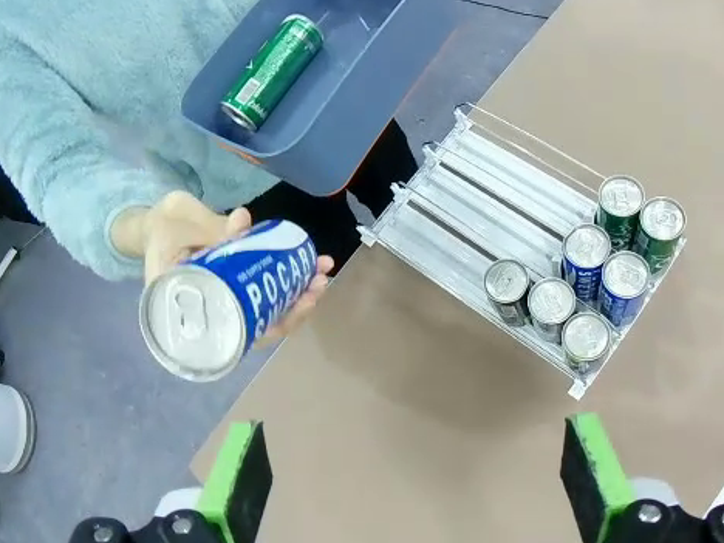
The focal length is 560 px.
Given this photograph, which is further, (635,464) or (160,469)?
(160,469)

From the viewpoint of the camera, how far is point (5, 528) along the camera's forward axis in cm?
192.5

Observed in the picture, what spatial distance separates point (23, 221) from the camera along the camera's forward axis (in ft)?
7.718

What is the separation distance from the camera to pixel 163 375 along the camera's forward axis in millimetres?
1903

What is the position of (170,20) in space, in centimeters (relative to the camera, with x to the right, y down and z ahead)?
(-23.0, -28.9, 58.2)

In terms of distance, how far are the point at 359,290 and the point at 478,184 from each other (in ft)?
0.744

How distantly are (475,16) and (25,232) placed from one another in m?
2.353

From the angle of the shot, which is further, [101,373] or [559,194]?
[101,373]

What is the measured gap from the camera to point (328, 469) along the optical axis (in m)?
0.718

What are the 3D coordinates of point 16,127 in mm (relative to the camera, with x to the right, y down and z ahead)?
(-388, -154, 522)

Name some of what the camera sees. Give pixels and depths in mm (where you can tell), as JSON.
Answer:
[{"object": "blue can", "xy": [231, 305]}, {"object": "table", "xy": [430, 407], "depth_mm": 699}, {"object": "rack", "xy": [464, 194], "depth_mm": 777}, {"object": "green can", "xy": [271, 68], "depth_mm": 588}, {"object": "blue bin", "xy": [385, 10]}]

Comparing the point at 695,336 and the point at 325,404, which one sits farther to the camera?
the point at 325,404

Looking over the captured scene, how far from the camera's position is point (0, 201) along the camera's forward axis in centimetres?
215.8

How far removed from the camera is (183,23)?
0.596 metres

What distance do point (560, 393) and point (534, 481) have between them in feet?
0.377

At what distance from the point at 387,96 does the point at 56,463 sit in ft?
6.889

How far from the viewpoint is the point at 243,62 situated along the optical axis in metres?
0.616

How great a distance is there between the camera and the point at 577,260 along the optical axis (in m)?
0.554
